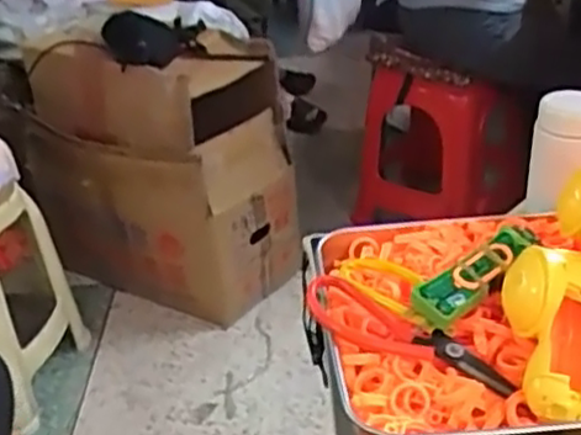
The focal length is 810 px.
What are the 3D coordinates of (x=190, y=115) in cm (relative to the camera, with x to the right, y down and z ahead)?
(-20.0, -20.6, 163.3)

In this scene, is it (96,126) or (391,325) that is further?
(96,126)

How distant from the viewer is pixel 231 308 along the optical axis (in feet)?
5.775

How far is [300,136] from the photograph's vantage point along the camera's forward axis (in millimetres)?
2573

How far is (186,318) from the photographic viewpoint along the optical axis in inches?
70.54

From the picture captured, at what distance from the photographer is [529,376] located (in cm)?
47.1

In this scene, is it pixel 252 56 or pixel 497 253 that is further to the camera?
pixel 252 56

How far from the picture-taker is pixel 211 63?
1713 mm

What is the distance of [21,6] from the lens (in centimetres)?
259.3

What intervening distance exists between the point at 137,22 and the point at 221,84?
0.715ft

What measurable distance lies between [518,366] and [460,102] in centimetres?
147.0

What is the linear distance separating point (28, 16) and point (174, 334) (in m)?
1.245

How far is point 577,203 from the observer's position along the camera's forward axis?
1.813 feet

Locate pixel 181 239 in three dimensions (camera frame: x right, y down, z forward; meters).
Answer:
(-0.231, 0.047, 1.731)

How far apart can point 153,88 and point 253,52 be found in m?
0.266

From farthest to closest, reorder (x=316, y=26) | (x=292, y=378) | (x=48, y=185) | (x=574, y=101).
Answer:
1. (x=316, y=26)
2. (x=48, y=185)
3. (x=292, y=378)
4. (x=574, y=101)

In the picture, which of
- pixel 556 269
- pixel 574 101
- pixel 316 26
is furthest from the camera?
pixel 316 26

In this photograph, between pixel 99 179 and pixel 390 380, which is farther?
pixel 99 179

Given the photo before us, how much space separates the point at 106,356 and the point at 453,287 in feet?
4.408

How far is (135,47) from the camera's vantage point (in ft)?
5.588

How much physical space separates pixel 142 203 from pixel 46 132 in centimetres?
29.0

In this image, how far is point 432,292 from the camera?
1.748 ft

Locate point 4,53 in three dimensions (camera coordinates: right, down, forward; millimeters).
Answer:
(-725, -416, 2082)
